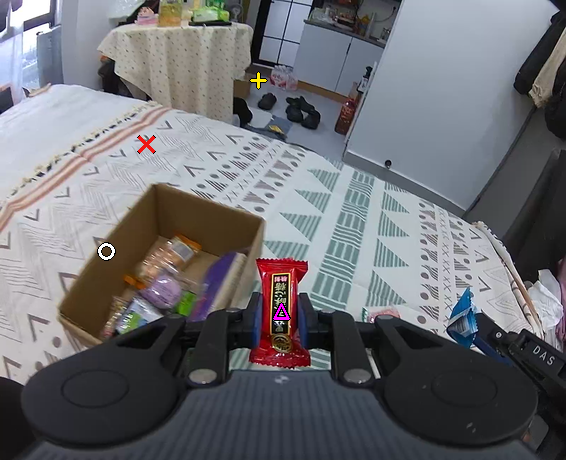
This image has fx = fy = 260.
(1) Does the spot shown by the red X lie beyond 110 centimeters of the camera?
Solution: No.
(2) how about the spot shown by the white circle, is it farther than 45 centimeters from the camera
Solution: No.
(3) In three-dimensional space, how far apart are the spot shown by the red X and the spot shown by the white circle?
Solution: ~39.7 centimeters
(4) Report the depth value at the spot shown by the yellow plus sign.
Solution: Maybe 227.2 centimeters.
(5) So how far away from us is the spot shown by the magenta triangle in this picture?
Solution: The camera is 13.3 centimeters from the spot shown by the magenta triangle.
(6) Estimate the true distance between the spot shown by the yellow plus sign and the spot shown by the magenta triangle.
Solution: That's roughly 265.8 centimeters.
